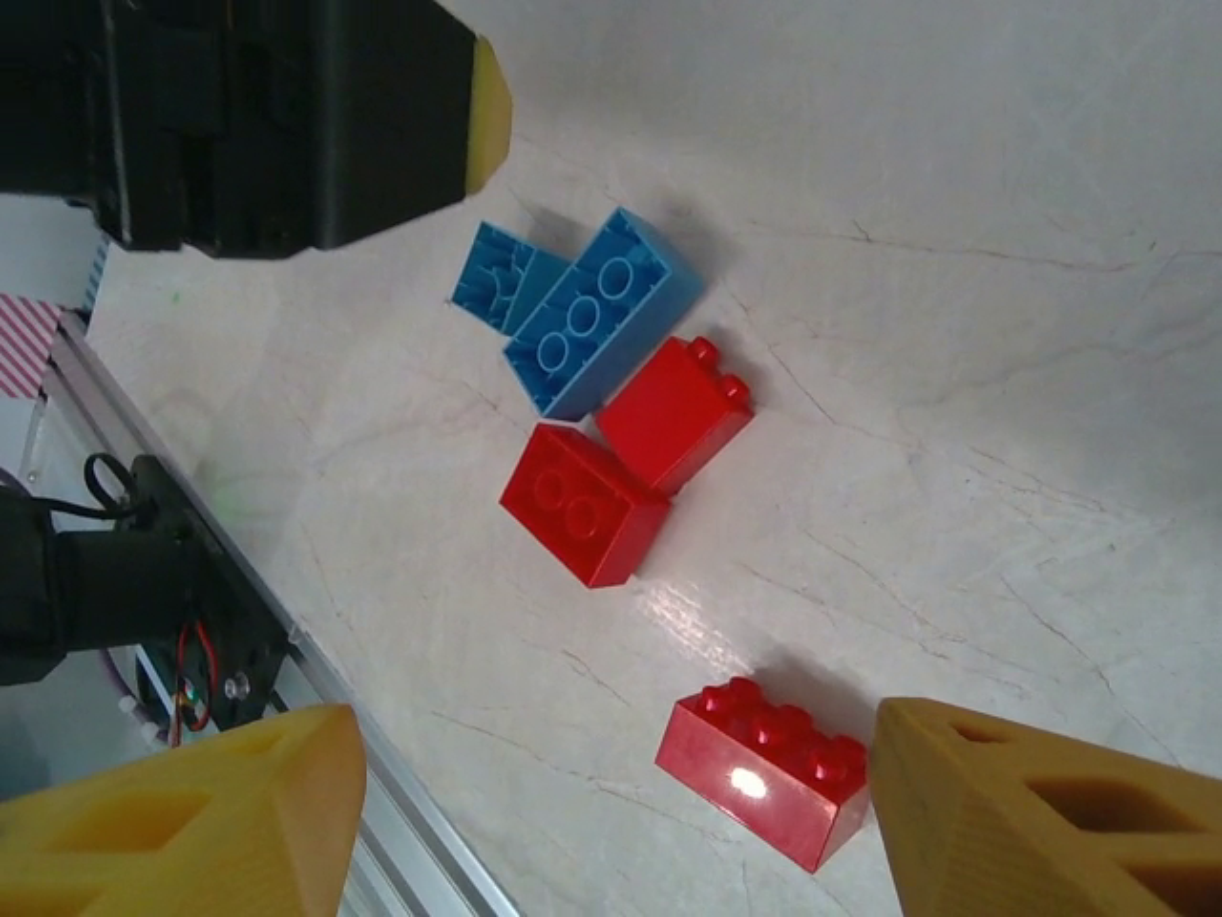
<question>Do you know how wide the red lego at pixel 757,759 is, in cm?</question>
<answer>around 3.4 cm</answer>
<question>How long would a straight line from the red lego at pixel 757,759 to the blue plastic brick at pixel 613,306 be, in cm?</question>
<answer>around 13.7 cm</answer>
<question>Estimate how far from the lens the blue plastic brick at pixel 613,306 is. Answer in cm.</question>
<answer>around 23.7 cm</answer>
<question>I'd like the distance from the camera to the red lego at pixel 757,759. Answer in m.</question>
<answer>around 0.184 m</answer>
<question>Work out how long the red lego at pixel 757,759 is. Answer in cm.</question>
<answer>around 5.3 cm</answer>
